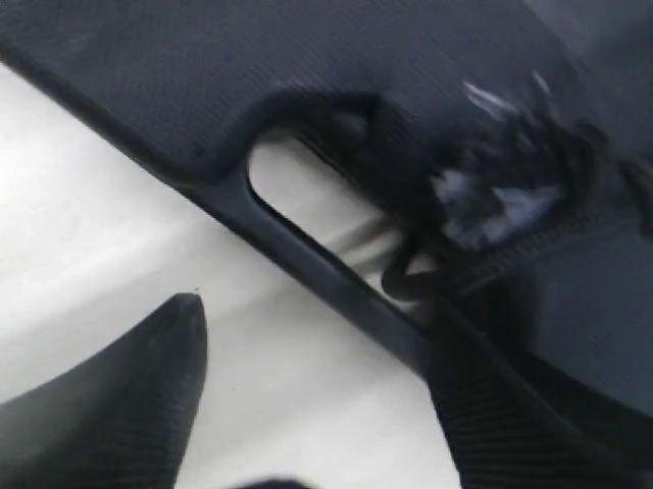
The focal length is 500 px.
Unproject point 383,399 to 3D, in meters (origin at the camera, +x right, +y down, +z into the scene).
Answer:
(0.025, 0.077, 0.218)

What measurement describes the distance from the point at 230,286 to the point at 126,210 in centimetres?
4.8

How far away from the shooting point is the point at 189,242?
194 mm

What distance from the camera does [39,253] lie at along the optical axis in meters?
0.183

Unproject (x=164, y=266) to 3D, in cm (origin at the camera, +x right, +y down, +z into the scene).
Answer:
(-6.1, 1.7, 19.3)

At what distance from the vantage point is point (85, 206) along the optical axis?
18.5cm

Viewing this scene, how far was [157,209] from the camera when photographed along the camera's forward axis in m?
0.190

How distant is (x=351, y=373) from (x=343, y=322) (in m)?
0.023

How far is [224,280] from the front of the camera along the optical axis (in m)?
0.198

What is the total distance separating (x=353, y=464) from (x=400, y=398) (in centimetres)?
3.4

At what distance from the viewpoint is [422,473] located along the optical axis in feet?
0.740

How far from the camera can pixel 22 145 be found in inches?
7.02

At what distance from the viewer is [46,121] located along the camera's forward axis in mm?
179

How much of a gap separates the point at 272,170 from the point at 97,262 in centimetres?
7.3

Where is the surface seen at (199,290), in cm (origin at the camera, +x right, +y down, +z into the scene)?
(-4.9, 2.7, 19.6)

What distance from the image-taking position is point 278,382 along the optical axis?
20.7cm

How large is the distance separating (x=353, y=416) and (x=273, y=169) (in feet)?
0.361

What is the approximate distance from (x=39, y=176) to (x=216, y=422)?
0.115 metres
